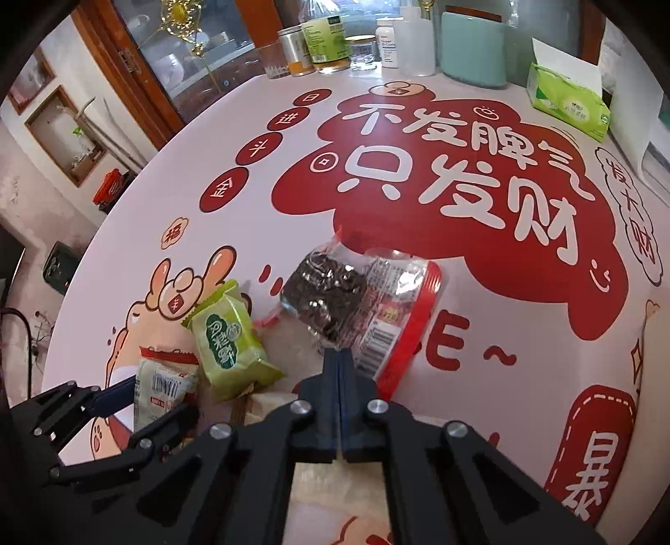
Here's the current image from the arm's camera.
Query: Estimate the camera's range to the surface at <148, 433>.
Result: About 9.1cm.
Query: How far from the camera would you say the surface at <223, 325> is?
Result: About 13.9cm.
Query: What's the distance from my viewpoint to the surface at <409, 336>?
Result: About 13.0cm.
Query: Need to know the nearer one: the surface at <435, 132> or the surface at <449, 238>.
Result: The surface at <449, 238>.
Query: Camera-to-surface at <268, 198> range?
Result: About 20.1cm.
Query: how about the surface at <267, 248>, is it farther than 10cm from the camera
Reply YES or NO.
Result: YES.
